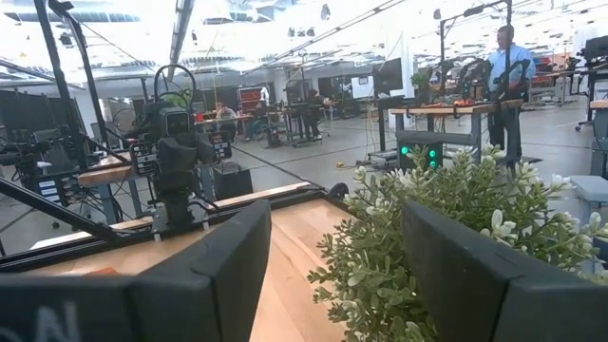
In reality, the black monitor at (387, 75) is 14.1 inches wide.
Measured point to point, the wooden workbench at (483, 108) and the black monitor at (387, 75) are 57.6 inches apart.
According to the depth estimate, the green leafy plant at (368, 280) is 7.3 inches from the camera.
